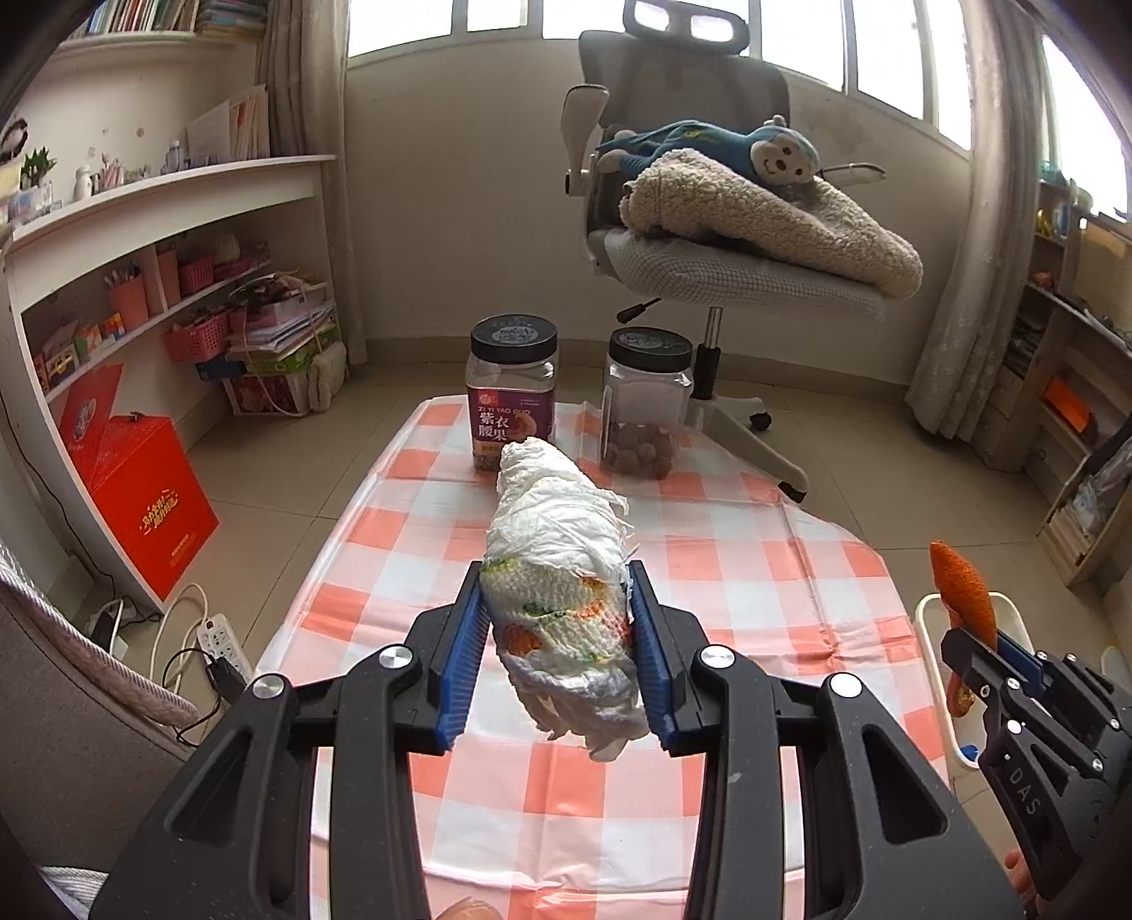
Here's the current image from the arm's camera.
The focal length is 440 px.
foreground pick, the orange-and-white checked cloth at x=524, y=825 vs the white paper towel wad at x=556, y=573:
the white paper towel wad
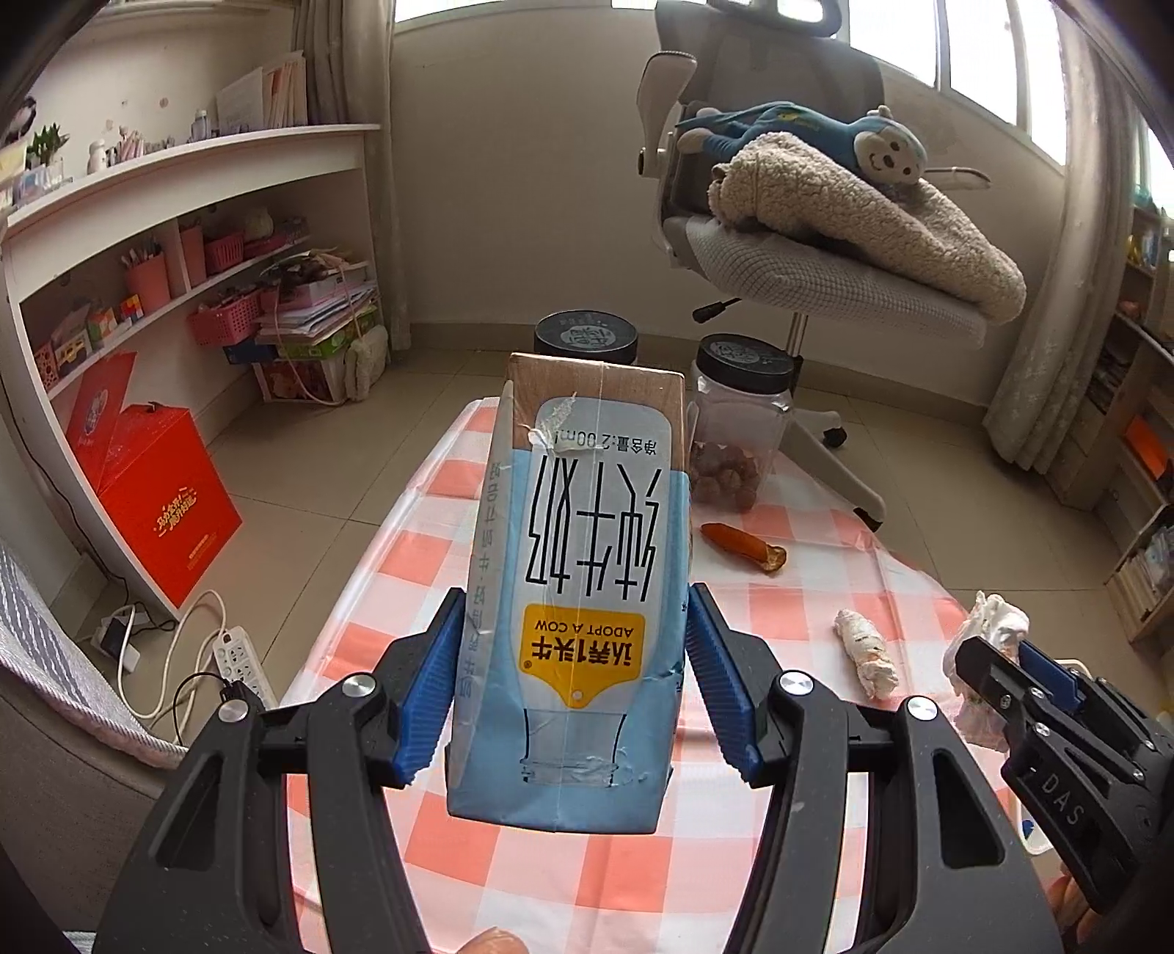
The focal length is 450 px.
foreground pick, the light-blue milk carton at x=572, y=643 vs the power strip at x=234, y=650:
the light-blue milk carton
